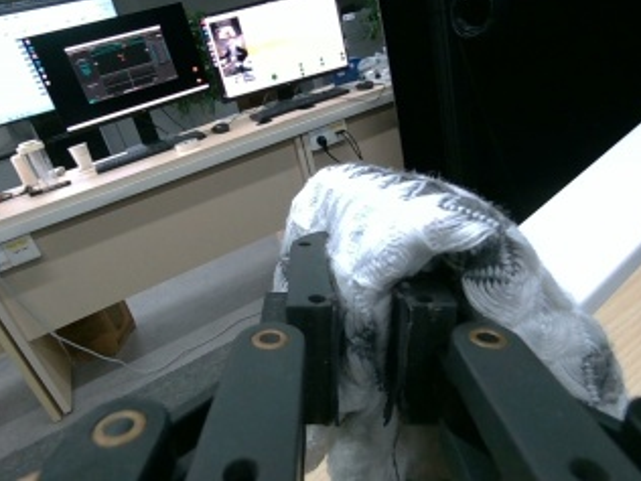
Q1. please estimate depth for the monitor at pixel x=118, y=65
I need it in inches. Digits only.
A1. 68.1

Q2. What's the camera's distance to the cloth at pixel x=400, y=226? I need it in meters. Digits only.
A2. 0.083

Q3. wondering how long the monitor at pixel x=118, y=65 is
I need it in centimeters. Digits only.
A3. 61.0

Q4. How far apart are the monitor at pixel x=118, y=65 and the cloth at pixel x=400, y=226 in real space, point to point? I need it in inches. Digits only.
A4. 76.8

